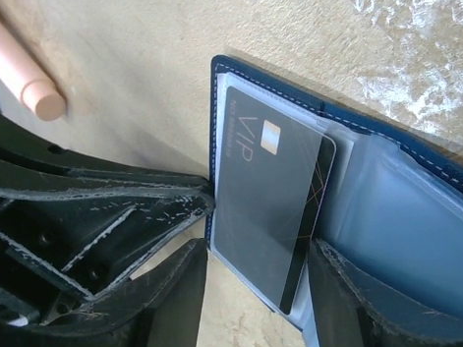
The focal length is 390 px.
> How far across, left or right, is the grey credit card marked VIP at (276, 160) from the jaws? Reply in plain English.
The left/right displacement of the grey credit card marked VIP at (276, 160) relative to the tool tip is 0.8 cm right.
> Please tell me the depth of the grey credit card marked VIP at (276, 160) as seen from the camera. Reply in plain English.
Measured from the camera, the grey credit card marked VIP at (276, 160) is 14.2 cm away.
